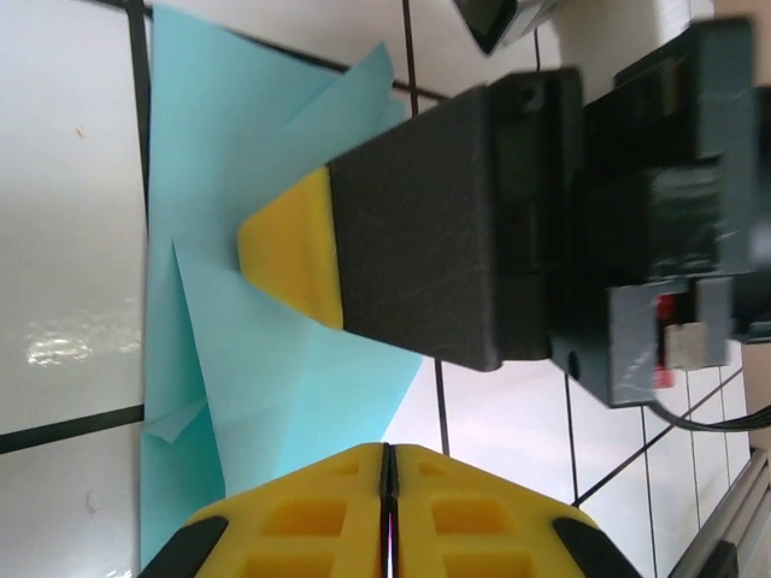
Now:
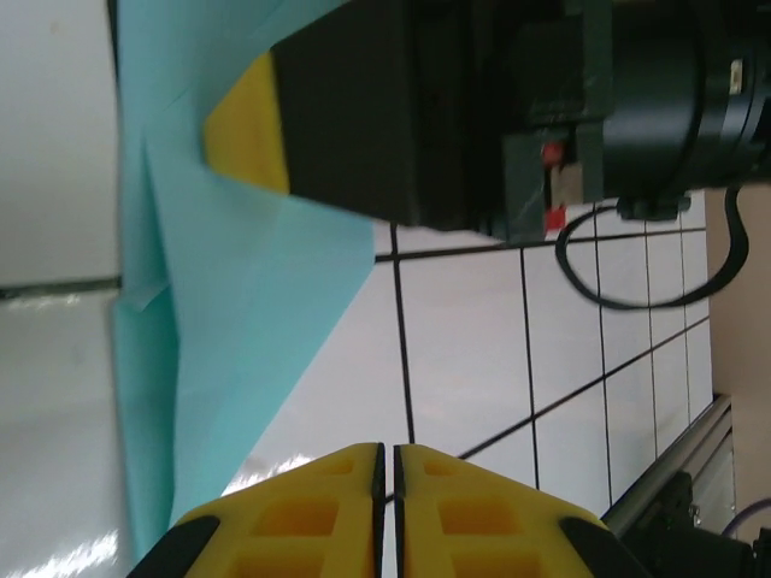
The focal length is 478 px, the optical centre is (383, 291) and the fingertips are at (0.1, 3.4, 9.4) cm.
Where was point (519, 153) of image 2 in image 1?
[629, 307]
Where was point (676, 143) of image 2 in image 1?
out of view
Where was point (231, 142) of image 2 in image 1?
[268, 255]
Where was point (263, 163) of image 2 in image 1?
[313, 292]
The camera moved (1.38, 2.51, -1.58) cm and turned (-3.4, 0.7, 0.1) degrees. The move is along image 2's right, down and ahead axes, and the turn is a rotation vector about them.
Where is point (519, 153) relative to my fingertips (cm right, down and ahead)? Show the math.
In image 1: (629, 307)
Lens distortion: small
With the camera's turn undone = (629, 307) rotated by (3.4, -0.7, -0.1) degrees = (622, 278)
Shift in y = 278 - 153 = 125 px
Pixels from centre = 278 - 291 = -13 px
Depth = (focal length * move down - pixels from centre * move ahead) / shift = (478 * 2.51 - (-13) * (-1.58)) / 125 = (1199.78 - 20.54) / 125 = 1179.24 / 125 = 9.4 cm
Right of the camera = (x - centre x) * depth / focal length = (519 - 383) * 9.4 / 478 = 2.7 cm
Down from the camera = (y - centre y) * depth / focal length = (153 - 291) * 9.4 / 478 = -2.7 cm
Offset = (right, down, depth) - fingertips = (2.7, -2.7, 9.4) - (0.1, 3.4, 9.4) = (2.6, -6.1, 0.0) cm
Between the fingers? no
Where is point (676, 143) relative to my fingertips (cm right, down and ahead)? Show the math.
In image 1: out of view, so can't triangulate
Depth ~ 12.1 cm
Right of the camera = (x - centre x) * depth / focal length = (676 - 383) * 12.1 / 478 = 7.4 cm
Down from the camera = (y - centre y) * depth / focal length = (143 - 291) * 12.1 / 478 = -3.7 cm
Offset = (right, down, depth) - fingertips = (7.4, -3.7, 12.1) - (0.1, 3.4, 9.4) = (7.3, -7.1, 2.7) cm
Between the fingers? no
